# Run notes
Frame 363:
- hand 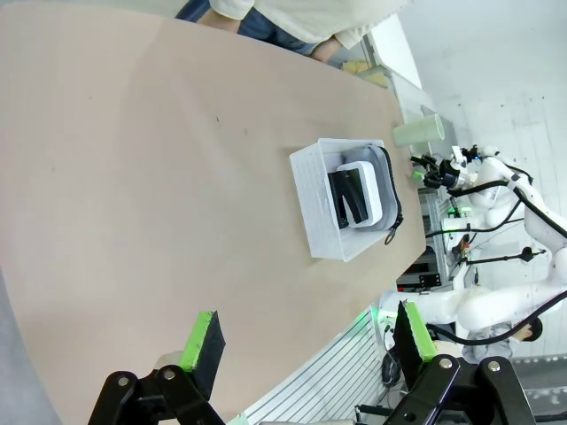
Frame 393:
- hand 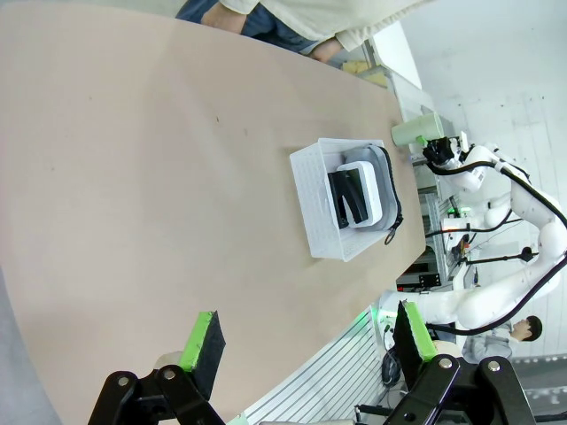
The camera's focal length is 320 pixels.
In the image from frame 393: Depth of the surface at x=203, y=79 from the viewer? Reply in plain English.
Looking through the camera, the surface at x=203, y=79 is about 431 mm away.
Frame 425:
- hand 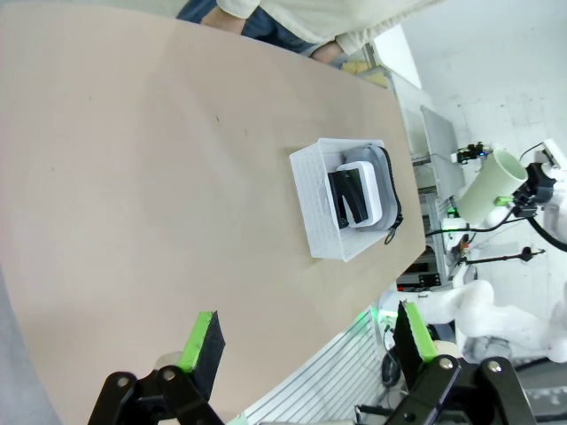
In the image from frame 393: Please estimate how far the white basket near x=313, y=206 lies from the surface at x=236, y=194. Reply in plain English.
The straight-line distance between the white basket near x=313, y=206 and the surface at x=236, y=194 is 151 mm.
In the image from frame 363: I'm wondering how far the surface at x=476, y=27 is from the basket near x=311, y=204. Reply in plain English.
The segment joining the basket near x=311, y=204 and the surface at x=476, y=27 has a length of 2724 mm.
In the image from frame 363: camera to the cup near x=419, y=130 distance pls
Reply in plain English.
Measured from the camera, the cup near x=419, y=130 is 927 mm away.
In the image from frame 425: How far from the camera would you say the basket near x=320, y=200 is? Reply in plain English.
The distance from the camera to the basket near x=320, y=200 comes out to 539 mm.
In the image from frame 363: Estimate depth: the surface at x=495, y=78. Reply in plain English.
The surface at x=495, y=78 is at a depth of 2206 mm.
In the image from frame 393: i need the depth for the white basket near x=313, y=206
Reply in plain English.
From the lens, the white basket near x=313, y=206 is about 554 mm away.
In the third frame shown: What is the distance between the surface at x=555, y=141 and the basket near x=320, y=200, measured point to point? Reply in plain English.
The real-world distance between the surface at x=555, y=141 and the basket near x=320, y=200 is approximately 2893 mm.
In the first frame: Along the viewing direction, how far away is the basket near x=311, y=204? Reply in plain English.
The depth of the basket near x=311, y=204 is 556 mm.
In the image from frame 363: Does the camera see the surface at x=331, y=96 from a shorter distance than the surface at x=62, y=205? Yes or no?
no
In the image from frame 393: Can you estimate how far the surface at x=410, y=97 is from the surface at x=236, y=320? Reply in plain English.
The surface at x=236, y=320 and the surface at x=410, y=97 are 1342 mm apart.
